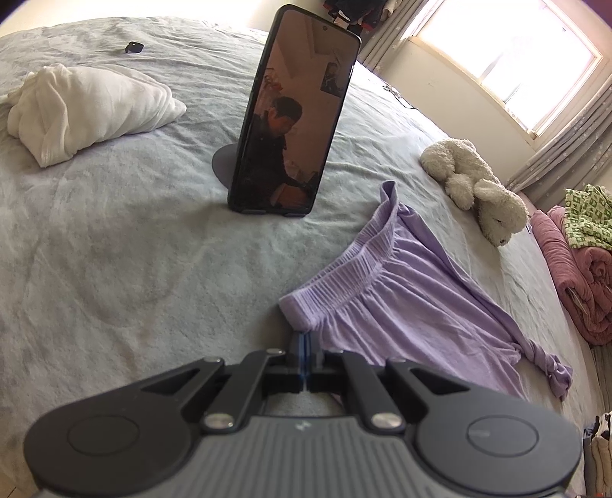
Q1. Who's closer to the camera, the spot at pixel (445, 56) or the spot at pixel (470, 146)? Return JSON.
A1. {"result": "spot at pixel (470, 146)"}

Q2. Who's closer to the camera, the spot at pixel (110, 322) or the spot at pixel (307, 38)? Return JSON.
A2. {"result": "spot at pixel (110, 322)"}

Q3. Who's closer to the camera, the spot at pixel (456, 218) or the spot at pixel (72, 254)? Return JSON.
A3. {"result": "spot at pixel (72, 254)"}

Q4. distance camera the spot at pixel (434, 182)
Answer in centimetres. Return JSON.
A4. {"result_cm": 50.5}

